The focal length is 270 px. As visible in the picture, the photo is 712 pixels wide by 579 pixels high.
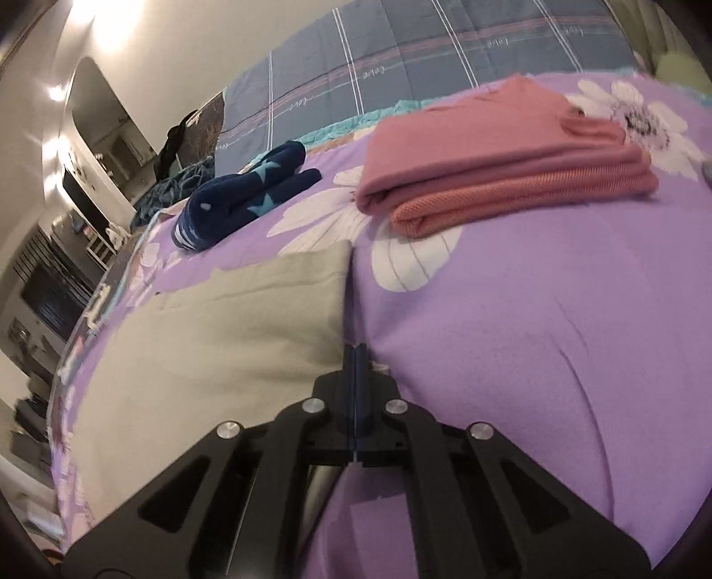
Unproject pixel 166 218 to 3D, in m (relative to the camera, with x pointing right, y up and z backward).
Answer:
(-0.599, 0.205, -0.698)

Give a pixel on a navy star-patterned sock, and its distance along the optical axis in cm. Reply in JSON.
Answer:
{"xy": [240, 201], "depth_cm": 32.4}

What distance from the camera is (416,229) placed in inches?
5.31

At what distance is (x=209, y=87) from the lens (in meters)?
0.989

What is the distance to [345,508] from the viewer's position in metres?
0.066

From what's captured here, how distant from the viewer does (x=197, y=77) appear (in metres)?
0.951

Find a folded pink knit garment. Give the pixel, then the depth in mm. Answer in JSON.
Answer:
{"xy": [499, 156], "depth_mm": 120}

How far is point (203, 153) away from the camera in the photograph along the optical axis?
104.2 cm

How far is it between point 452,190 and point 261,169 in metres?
0.298

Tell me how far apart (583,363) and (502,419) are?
32 millimetres

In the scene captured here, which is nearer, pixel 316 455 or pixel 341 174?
pixel 316 455

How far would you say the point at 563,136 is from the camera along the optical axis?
13.1 centimetres

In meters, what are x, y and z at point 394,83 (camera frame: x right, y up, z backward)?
(0.101, 0.523, -0.577)

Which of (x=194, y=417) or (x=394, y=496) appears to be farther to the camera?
(x=194, y=417)

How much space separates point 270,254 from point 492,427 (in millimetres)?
179

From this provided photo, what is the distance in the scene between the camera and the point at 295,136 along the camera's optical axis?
71.7 centimetres

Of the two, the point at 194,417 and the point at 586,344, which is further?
the point at 194,417

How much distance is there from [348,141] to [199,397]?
58.9cm

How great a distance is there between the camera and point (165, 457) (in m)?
0.108

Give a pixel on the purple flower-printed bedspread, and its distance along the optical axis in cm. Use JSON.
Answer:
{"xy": [534, 312], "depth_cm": 8.1}
